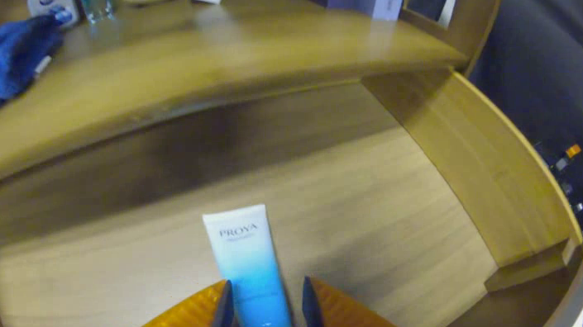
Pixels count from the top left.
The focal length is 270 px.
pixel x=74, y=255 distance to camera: 16 centimeters
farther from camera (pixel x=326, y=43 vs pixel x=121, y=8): Pixel x=121, y=8
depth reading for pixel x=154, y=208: 20 centimeters
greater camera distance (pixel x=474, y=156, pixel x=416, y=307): Pixel x=474, y=156
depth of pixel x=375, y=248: 19 centimeters
